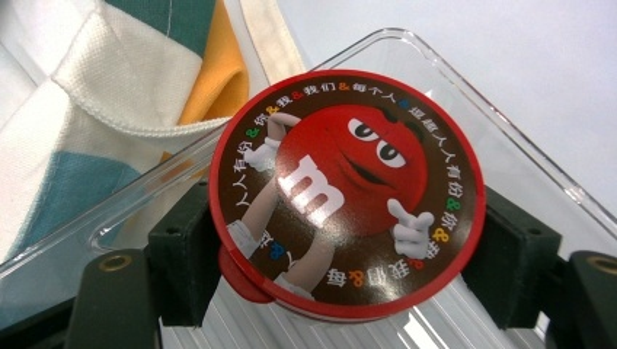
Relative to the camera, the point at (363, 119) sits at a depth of 3.4 inches.
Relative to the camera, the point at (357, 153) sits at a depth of 3.2 inches.
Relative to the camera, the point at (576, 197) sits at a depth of 6.2 inches.
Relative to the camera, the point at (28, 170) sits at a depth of 4.6 inches.
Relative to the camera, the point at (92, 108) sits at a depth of 3.4 inches.
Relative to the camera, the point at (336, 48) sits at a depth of 7.7 inches.
